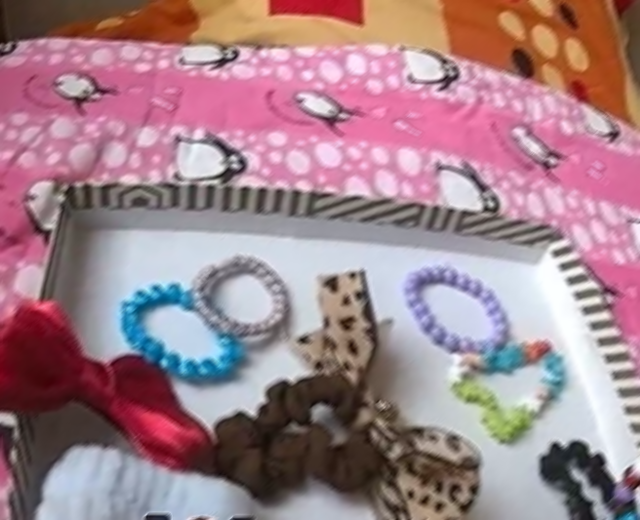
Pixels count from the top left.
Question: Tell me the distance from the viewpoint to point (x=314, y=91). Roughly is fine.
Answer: 49 centimeters.

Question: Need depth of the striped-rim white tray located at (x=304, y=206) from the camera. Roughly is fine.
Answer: 37 centimeters.

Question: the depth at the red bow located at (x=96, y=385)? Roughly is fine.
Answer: 23 centimeters.

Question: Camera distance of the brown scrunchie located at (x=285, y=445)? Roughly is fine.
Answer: 26 centimeters.

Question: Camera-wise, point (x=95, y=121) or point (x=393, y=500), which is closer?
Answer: Point (x=393, y=500).

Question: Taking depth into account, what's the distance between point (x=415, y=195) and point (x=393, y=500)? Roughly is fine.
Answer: 24 centimeters.

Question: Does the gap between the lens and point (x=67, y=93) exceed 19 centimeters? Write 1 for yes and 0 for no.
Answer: 1

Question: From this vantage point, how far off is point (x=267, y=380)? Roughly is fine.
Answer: 30 centimeters.

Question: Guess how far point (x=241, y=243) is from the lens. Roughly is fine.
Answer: 37 centimeters.

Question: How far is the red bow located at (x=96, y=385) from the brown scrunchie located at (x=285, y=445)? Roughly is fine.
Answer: 9 centimeters.

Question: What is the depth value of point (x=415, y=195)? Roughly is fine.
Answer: 44 centimeters.

